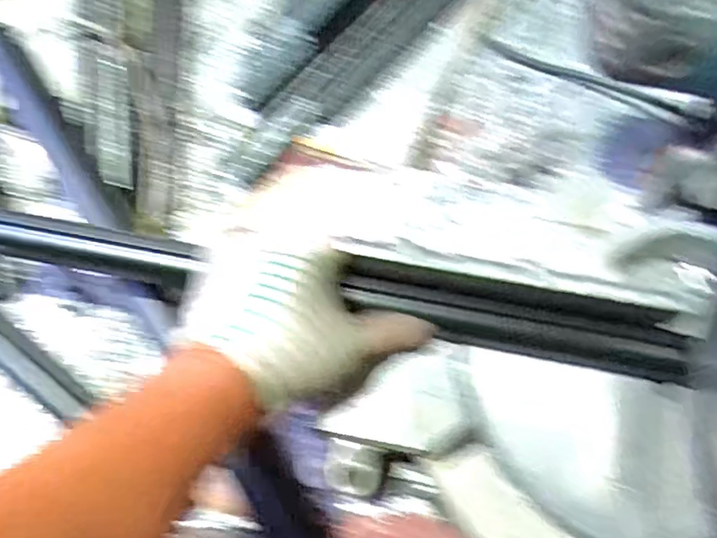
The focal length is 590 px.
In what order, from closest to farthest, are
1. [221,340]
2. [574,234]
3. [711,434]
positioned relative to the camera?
[221,340]
[711,434]
[574,234]

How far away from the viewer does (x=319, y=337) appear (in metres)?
0.345

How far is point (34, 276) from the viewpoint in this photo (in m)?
0.534

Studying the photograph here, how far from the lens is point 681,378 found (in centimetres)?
37.9

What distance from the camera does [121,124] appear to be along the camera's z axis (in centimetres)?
55.3

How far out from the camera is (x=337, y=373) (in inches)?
13.86

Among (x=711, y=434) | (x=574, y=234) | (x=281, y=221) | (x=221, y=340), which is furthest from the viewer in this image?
(x=281, y=221)

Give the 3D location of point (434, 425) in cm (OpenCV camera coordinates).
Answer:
(5.4, 11.2, 42.1)

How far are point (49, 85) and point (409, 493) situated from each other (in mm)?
489

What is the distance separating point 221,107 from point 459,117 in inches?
9.14

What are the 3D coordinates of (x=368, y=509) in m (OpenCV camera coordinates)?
(0.008, 0.186, 0.453)

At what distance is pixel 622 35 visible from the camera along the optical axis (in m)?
0.325

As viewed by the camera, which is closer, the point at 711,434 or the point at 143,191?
the point at 711,434

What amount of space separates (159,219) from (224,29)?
213 millimetres

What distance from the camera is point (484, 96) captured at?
1.826 ft

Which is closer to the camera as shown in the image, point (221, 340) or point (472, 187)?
point (221, 340)

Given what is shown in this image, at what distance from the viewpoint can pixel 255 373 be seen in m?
0.321

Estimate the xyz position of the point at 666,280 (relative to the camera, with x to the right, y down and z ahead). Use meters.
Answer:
(0.227, 0.008, 0.439)

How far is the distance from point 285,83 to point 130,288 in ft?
0.787

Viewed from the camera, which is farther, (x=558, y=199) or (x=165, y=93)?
(x=165, y=93)

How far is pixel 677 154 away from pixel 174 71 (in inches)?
17.89

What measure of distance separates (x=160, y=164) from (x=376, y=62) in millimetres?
230

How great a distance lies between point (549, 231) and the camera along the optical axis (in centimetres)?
46.9
